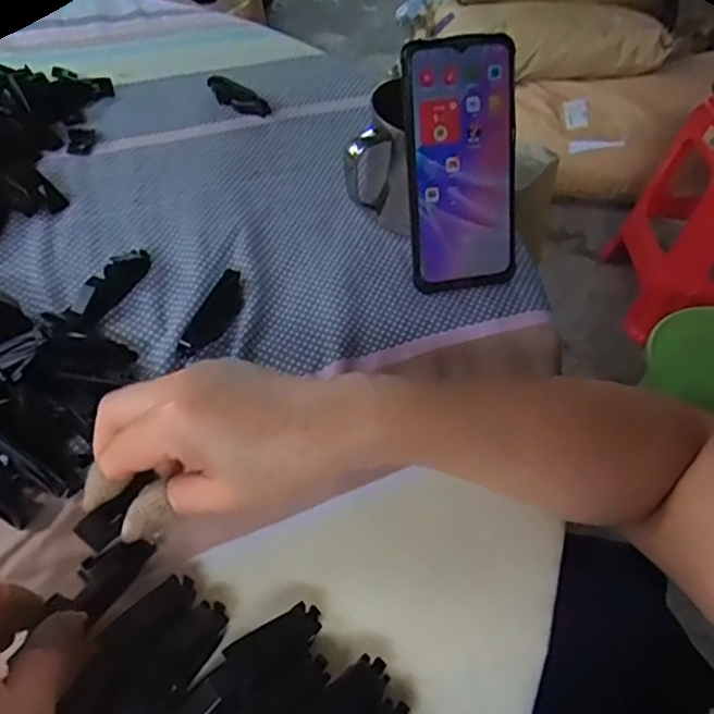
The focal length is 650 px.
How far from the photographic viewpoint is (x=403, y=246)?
504mm

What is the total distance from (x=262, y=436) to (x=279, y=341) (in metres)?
0.158

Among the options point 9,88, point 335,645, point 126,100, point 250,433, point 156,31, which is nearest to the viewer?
point 250,433

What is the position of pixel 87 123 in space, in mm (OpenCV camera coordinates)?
(-251, -217, 603)

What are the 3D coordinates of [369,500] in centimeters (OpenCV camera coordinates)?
(0.6, 7.4, 33.3)

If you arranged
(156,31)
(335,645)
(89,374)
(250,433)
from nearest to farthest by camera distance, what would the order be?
(250,433) < (335,645) < (89,374) < (156,31)

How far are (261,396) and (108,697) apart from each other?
137 mm

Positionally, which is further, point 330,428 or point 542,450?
point 542,450

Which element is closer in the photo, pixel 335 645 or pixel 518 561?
pixel 335 645

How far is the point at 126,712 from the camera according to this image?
0.265 m

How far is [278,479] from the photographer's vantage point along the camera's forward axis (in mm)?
274

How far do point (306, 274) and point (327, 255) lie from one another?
29 millimetres

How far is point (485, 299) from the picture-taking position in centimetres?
46.7

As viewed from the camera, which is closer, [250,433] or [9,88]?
[250,433]

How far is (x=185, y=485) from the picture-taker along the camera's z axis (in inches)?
11.39

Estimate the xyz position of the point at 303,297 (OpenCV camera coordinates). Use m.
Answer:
(-0.038, -0.042, 0.454)

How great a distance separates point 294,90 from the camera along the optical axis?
2.240 feet

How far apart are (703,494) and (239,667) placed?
0.226m

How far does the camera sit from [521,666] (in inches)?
11.98

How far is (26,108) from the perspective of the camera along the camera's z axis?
56.7 cm

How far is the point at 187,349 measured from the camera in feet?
1.322

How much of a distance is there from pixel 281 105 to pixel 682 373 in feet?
3.415

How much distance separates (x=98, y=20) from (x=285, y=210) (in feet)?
1.432
